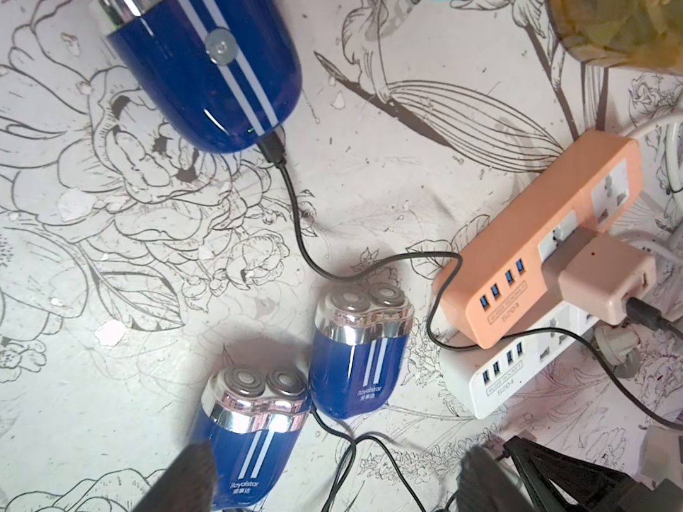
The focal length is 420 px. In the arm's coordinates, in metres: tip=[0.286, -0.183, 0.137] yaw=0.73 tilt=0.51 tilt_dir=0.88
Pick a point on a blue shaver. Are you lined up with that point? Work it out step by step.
Blue shaver: pixel (184, 9)
Where the gripper would land: (206, 248)
Offset right in the picture ≈ -0.003 m
Offset up in the picture ≈ 0.093 m
Picture right, in the arm's axes = (cos(yaw), sin(yaw)) = (cos(0.73), sin(0.73)) = (0.745, 0.667)
Picture up, in the arm's axes = (-sin(yaw), cos(yaw)) = (-0.667, 0.745)
Move = offset right * picture right + offset up * picture up = -0.003 * (0.745, 0.667) + 0.093 * (-0.667, 0.745) = (-0.064, 0.067) m
Target = tip + move = (0.286, -0.183) + (-0.064, 0.067) = (0.222, -0.116) m
Length of the move = sqrt((-0.064)^2 + 0.067^2) = 0.093 m
Lined up (within 0.02 m)? 0.093 >= 0.02, so no
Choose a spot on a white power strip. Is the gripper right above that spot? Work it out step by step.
White power strip: pixel (482, 374)
Where the gripper would land: (206, 248)
Offset right in the picture ≈ 0.159 m
Offset up in the picture ≈ -0.109 m
Picture right, in the arm's axes = (cos(yaw), sin(yaw)) = (cos(0.73), sin(0.73)) = (0.745, 0.667)
Picture up, in the arm's axes = (-sin(yaw), cos(yaw)) = (-0.667, 0.745)
Move = offset right * picture right + offset up * picture up = 0.159 * (0.745, 0.667) + (-0.109) * (-0.667, 0.745) = (0.191, 0.025) m
Target = tip + move = (0.286, -0.183) + (0.191, 0.025) = (0.477, -0.158) m
Length of the move = sqrt(0.191^2 + 0.025^2) = 0.193 m
Lined up (within 0.02 m)? 0.193 >= 0.02, so no
